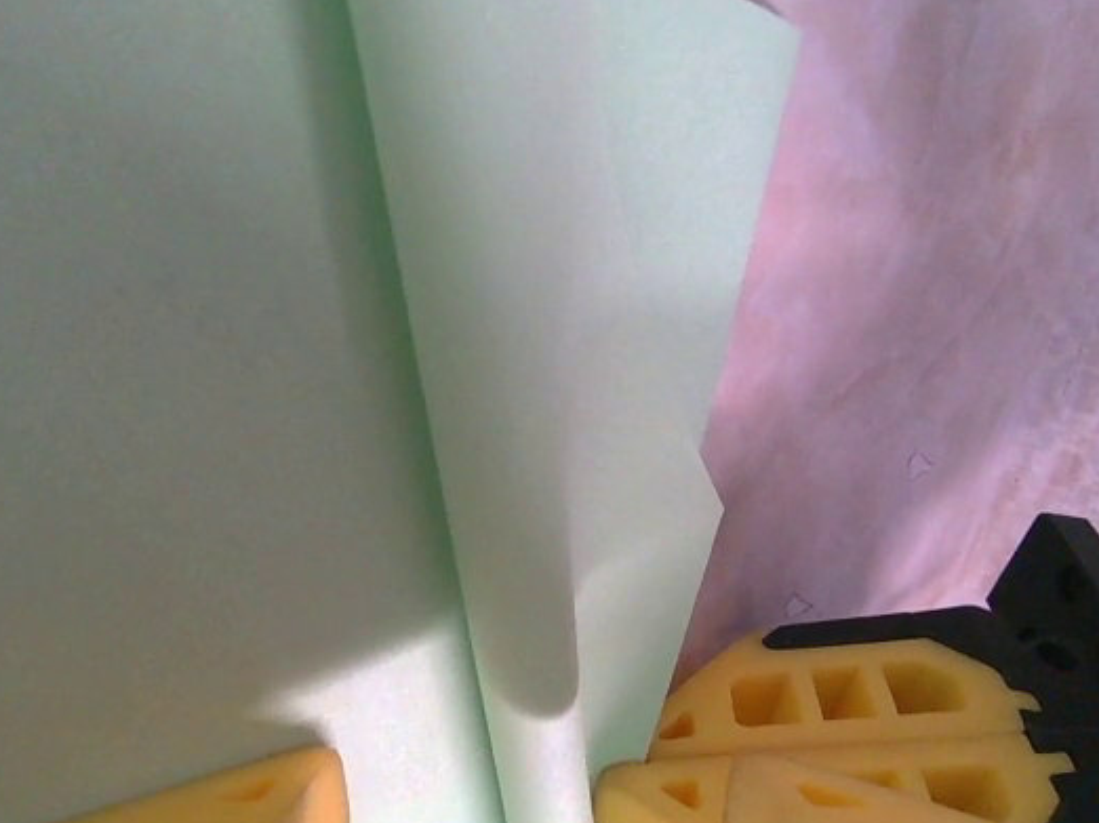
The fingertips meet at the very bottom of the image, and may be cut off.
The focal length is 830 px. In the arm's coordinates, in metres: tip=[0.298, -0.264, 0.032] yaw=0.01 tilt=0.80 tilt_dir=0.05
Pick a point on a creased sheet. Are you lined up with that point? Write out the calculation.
Creased sheet: at (577, 127)
Spot straight below the gripper: (441, 723)
Gap right in the picture ≈ 0.019 m
Gap up in the picture ≈ 0.069 m
Picture right, in the arm's axes = (cos(yaw), sin(yaw)) = (cos(0.01), sin(0.01)) = (1.000, 0.010)
Picture up, in the arm's axes = (-sin(yaw), cos(yaw)) = (-0.010, 1.000)
Move = gap right × picture right + gap up × picture up = 0.019 × (1.000, 0.010) + 0.069 × (-0.010, 1.000) = (0.018, 0.069) m
Goal = tip + move = (0.298, -0.264) + (0.018, 0.069) = (0.316, -0.195) m
Distance to move = √(0.018² + 0.069²) = 0.071 m
Lined up (within 0.02 m)? 0.071 ≥ 0.02, so no
